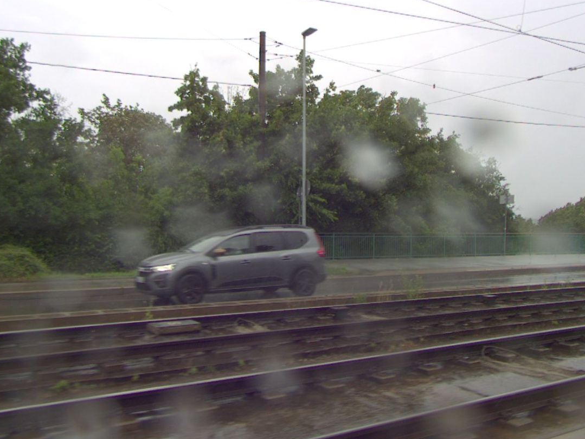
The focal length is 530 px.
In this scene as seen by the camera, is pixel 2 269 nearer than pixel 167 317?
No

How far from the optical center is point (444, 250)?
1223 inches

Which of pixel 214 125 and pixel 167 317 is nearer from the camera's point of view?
pixel 167 317

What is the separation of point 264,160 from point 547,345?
18487mm

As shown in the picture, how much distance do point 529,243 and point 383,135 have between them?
11.9 meters

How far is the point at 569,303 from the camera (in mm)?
10711

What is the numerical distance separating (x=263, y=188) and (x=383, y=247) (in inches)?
463

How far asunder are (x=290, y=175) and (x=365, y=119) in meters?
5.07

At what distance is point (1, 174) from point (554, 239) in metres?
32.7

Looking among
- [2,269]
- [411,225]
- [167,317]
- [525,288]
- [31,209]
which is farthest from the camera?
[411,225]

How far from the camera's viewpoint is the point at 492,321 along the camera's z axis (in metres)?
9.12

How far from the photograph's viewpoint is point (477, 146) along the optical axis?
2721 inches

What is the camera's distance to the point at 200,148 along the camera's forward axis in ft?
83.2

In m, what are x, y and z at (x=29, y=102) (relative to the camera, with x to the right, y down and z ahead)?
(-11.42, -4.89, 22.38)

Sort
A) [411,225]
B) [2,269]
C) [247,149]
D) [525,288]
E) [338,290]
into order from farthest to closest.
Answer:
[411,225] > [247,149] > [2,269] > [525,288] > [338,290]

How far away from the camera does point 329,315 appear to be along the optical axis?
362 inches

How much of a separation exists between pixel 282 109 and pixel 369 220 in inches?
320

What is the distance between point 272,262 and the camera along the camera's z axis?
12068 mm

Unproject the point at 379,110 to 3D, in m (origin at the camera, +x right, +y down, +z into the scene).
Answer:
(4.84, -5.86, 30.57)

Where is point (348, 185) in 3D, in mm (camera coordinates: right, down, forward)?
(2687, -1576, 26089)

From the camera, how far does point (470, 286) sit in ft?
42.6

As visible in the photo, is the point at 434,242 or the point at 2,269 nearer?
the point at 2,269

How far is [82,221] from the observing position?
23022mm
